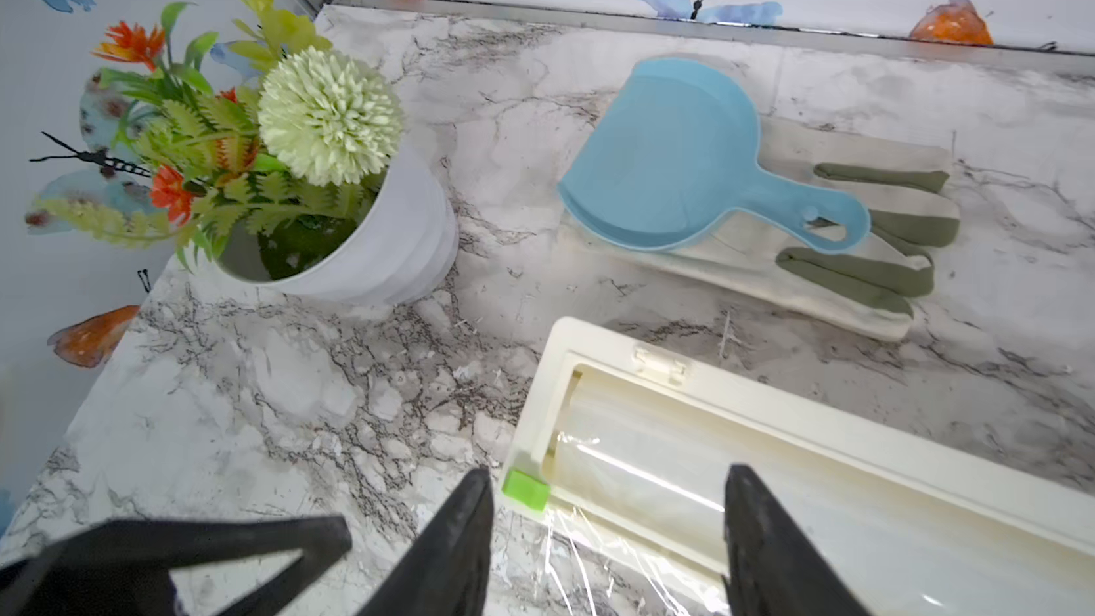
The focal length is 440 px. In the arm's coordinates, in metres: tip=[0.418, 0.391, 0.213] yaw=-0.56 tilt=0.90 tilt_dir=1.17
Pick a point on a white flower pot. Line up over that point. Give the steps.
White flower pot: pixel (393, 259)
Spot straight below the gripper: (652, 476)
Error right in the image: about -0.155 m
Error up in the image: about 0.113 m
Image right, in the arm's axes = (cos(yaw), sin(yaw)) = (cos(-0.56), sin(-0.56)) = (0.847, -0.531)
Image up, in the arm's axes = (-sin(yaw), cos(yaw)) = (0.531, 0.847)
Move = error right * image right + error up * image up = -0.155 * (0.847, -0.531) + 0.113 * (0.531, 0.847) = (-0.071, 0.178) m
New position = tip + move = (0.418, 0.391) + (-0.071, 0.178) = (0.347, 0.569) m
Distance to move = sqrt((-0.071)^2 + 0.178^2) = 0.192 m
Lined up to begin with (within 0.02 m)? 0.192 >= 0.02, so no
